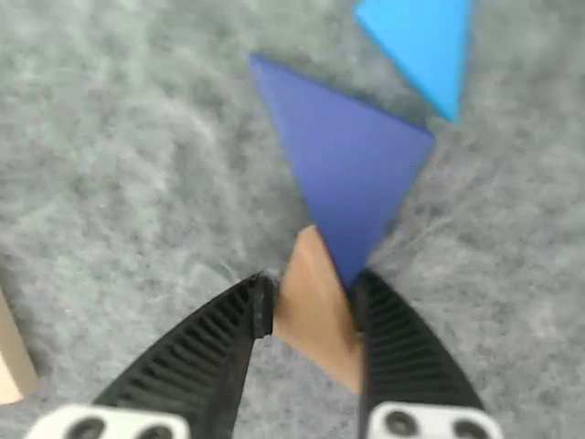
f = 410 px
Taking depth into account, the spot at pixel (x=387, y=141) and the spot at pixel (x=52, y=225) are 9 cm apart.
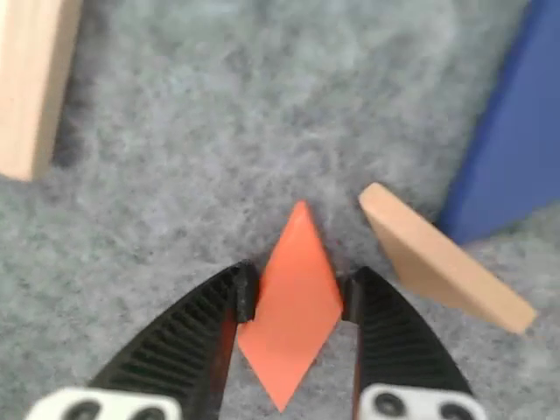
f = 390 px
Taking depth into account, the spot at pixel (x=537, y=124) and the spot at pixel (x=487, y=372) are 9 cm apart.
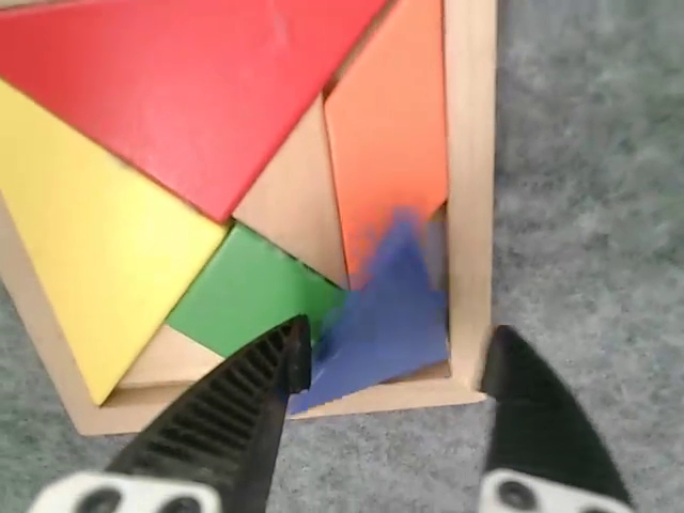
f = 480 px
Taking depth into account, the spot at pixel (x=168, y=61) and the spot at pixel (x=449, y=343) are 9 cm apart.
